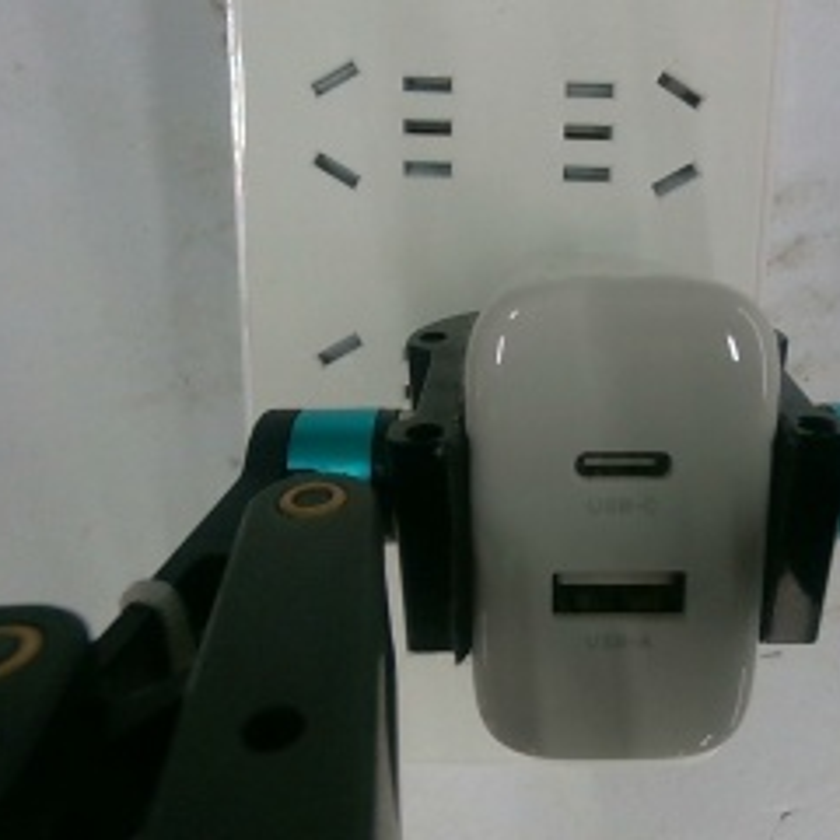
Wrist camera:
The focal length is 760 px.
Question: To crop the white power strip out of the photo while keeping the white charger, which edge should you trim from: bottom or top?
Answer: top

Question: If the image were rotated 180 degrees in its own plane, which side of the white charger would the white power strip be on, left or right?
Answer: right

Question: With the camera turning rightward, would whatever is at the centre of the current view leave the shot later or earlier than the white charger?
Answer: earlier

